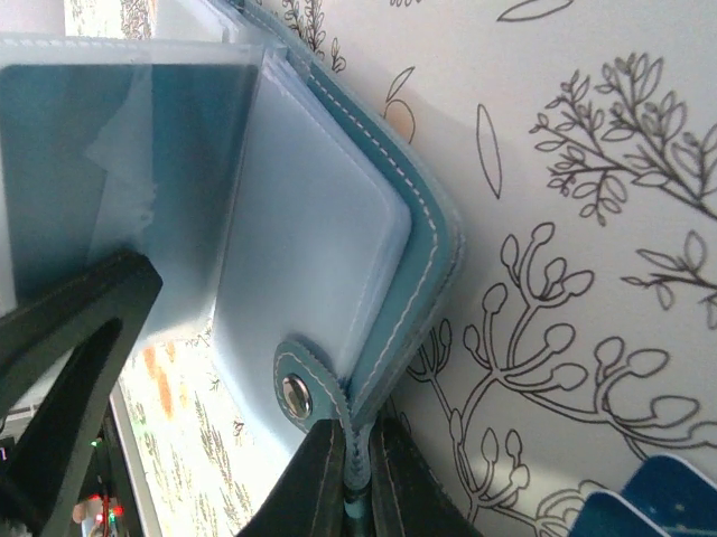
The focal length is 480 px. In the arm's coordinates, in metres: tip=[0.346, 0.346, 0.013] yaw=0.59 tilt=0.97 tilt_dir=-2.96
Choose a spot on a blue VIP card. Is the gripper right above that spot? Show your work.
Blue VIP card: at (608, 515)
Spot straight below the gripper: (386, 436)
Gap right in the image ≈ 0.046 m
Gap up in the image ≈ 0.008 m (as if seen from straight overhead; perspective puts the point's pixel below the landing spot)
Image right, in the arm's axes = (cos(yaw), sin(yaw)) = (cos(0.59), sin(0.59)) = (0.831, 0.556)
Image up, in the arm's axes = (-sin(yaw), cos(yaw)) = (-0.556, 0.831)
Move = gap right × image right + gap up × image up = 0.046 × (0.831, 0.556) + 0.008 × (-0.556, 0.831) = (0.034, 0.032) m
Target = tip + move = (0.346, 0.346) + (0.034, 0.032) = (0.380, 0.378) m
Length of the move = √(0.034² + 0.032²) = 0.047 m
Lined up (within 0.02 m)? 0.047 ≥ 0.02, so no
